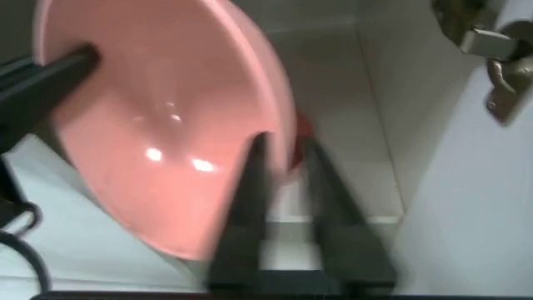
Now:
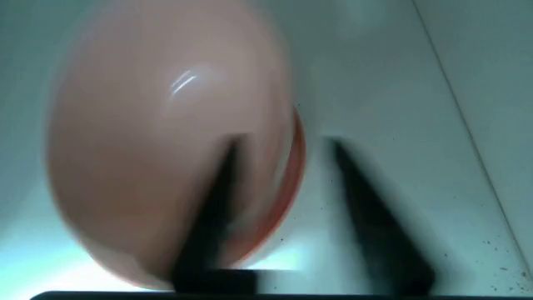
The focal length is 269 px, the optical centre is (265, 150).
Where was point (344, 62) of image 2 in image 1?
[327, 105]
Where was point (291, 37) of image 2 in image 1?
[302, 93]
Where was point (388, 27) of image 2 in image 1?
[349, 91]
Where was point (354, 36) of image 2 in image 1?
[333, 94]
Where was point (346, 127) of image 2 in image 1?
[326, 132]
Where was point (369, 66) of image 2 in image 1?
[338, 108]
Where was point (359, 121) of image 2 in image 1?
[331, 129]
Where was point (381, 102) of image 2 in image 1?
[342, 123]
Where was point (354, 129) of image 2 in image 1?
[329, 133]
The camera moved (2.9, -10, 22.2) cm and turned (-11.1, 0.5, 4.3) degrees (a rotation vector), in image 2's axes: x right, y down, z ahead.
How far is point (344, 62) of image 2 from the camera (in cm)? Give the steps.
Match in image 1: (327, 105)
Lens distortion: small
With the camera's turn undone = (327, 105) rotated by (11.1, -0.5, -4.3) degrees = (322, 44)
Shift in x = 322 - 344 = -22 px
Pixels from centre = 322 - 265 = 57 px
Depth = (focal length * move right - pixels from centre * move ahead) / shift = (269 * 2.9 - 57 * 22.2) / (-22) = (780.1 - 1265.4) / (-22) = -485.3 / (-22) = 22.1 cm
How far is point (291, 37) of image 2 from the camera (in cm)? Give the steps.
Match in image 1: (302, 93)
Lens distortion: small
With the camera's turn undone = (302, 93) rotated by (11.1, -0.5, -4.3) degrees = (295, 33)
Shift in x = 295 - 291 = 4 px, too small to triangulate
Depth by eye: about 24.5 cm
